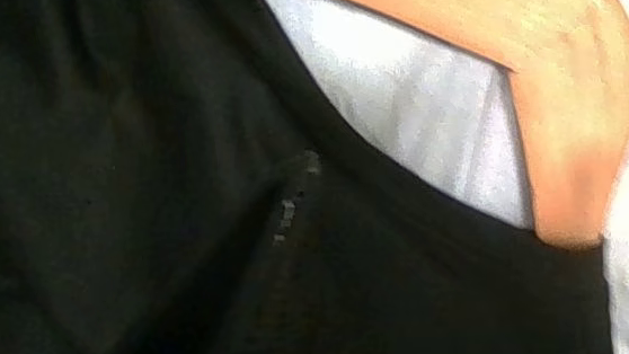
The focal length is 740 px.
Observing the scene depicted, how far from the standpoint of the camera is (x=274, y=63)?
0.278 meters

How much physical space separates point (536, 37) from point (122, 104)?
152mm

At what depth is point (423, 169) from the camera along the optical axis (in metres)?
0.271

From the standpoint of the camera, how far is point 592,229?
26.1 cm

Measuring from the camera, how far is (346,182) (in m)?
0.286

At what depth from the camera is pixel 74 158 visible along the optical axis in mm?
297

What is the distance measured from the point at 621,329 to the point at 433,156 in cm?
10.1

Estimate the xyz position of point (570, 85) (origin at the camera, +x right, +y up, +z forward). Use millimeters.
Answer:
(88, 32, 244)

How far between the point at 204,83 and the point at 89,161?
0.168ft

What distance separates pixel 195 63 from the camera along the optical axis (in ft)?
0.948

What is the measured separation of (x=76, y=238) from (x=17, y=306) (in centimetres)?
4.3

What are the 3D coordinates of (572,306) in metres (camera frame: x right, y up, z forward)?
(0.099, -0.049, 0.269)

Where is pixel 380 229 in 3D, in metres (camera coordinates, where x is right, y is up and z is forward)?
(0.027, -0.020, 0.288)

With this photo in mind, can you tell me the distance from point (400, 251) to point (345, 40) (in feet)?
0.272

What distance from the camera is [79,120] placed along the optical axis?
29.5 cm

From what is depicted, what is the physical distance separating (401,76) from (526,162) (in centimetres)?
5.5

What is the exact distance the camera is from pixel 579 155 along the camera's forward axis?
25.5 cm

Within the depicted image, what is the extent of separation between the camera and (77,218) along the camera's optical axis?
0.301 meters
